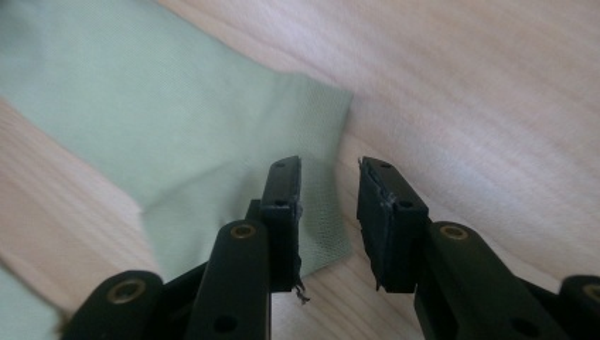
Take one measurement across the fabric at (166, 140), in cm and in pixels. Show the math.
Physical span ~ 12.2 cm
Endpoints: (57, 140), (337, 140)
Apparent span = 337 - 57 = 280 px
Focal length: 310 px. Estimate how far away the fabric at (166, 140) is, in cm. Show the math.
Distance = focal length * physical span / apparent span = 310 * 12.2 / 280 = 13.5 cm
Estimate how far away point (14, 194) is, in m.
0.13
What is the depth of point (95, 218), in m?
0.13
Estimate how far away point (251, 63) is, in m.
0.13
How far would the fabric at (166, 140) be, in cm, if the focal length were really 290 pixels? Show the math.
Distance = focal length * physical span / apparent span = 290 * 12.2 / 280 = 12.6 cm
